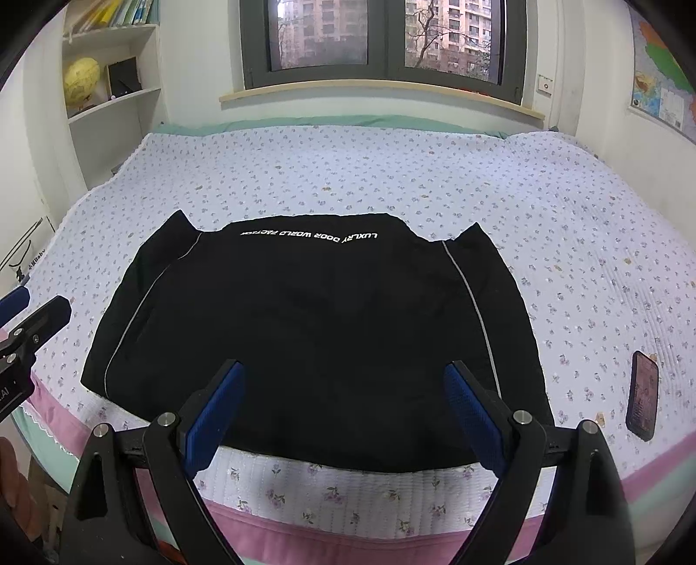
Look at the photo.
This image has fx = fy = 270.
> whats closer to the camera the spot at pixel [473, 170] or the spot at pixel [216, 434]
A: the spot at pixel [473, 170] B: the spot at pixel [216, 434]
B
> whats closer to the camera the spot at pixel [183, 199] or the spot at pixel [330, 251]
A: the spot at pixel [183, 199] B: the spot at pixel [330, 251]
B
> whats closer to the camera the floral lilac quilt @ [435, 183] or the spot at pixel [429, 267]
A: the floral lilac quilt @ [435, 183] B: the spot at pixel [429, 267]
B
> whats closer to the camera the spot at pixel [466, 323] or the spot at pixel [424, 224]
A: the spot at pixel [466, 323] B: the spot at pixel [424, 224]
A
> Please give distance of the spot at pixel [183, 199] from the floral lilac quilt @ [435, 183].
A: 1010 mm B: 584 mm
B
